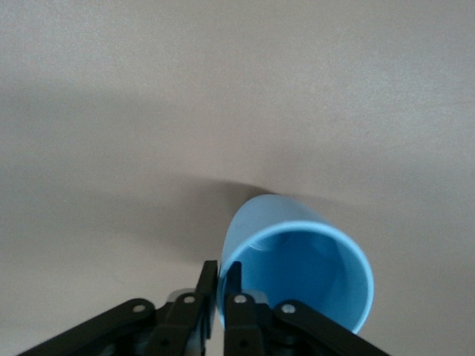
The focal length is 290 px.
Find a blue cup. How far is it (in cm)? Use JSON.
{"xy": [295, 256], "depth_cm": 22.5}
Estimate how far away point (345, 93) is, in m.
0.211
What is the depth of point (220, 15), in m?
0.196
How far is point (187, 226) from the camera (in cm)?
23.6
